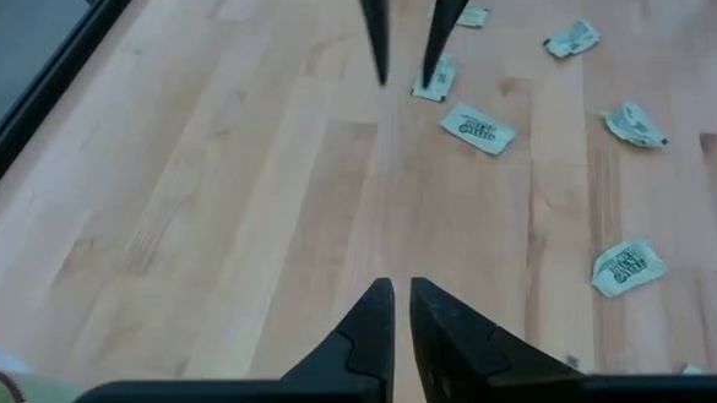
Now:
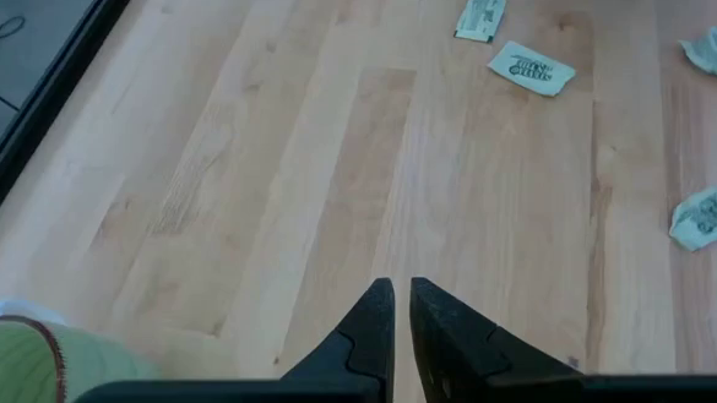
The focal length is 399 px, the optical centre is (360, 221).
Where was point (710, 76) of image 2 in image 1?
[625, 143]
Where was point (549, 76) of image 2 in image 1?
[493, 136]
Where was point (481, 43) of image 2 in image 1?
[434, 102]
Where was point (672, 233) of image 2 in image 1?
[593, 282]
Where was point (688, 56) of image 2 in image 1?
[607, 125]
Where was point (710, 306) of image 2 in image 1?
[624, 347]
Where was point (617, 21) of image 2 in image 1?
[551, 90]
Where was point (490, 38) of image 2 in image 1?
[443, 98]
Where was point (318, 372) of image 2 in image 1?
on the gripper
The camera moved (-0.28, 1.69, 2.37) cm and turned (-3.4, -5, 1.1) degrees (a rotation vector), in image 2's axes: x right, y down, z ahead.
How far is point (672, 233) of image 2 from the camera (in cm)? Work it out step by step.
In image 1: (593, 282)
Lens distortion: small
Without the rotation = (593, 282) rotated by (3.4, 5, -1.1) degrees = (641, 256)
Parallax in x = 641 - 672 = -31 px
Pixels from centre = 641 - 360 = 281 px
Depth = (focal length * move right - pixels from centre * move ahead) / parallax = (399 * (-0.28) - 281 * 2.37) / (-31) = (-111.72 - 665.97) / (-31) = -777.69 / (-31) = 25.1 cm
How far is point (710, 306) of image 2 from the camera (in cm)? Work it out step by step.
In image 1: (624, 347)
Lens distortion: small
Without the rotation = (624, 347) rotated by (3.4, 5, -1.1) degrees = (674, 323)
Parallax in x = 674 - 710 = -36 px
Pixels from centre = 674 - 360 = 314 px
Depth = (focal length * move right - pixels from centre * move ahead) / parallax = (399 * (-0.28) - 314 * 2.37) / (-36) = (-111.72 - 744.18) / (-36) = -855.9 / (-36) = 23.8 cm
